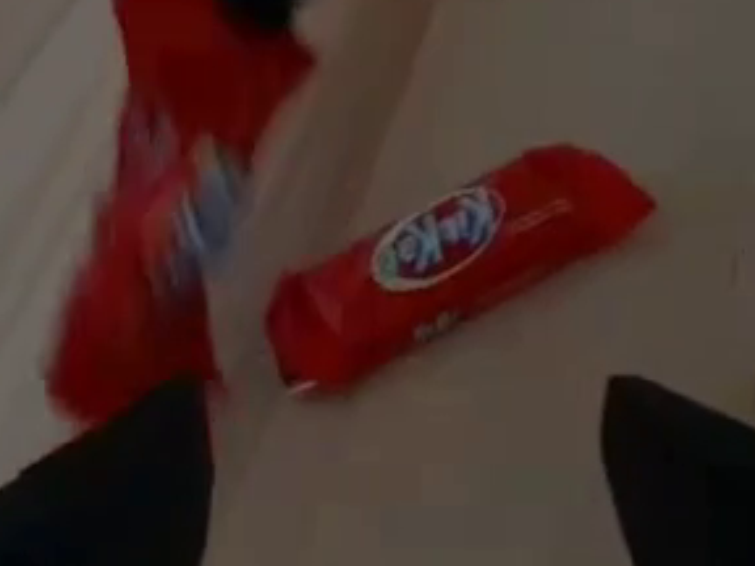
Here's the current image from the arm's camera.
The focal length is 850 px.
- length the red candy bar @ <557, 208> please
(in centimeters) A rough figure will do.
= 9
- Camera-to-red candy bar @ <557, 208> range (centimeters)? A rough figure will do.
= 20
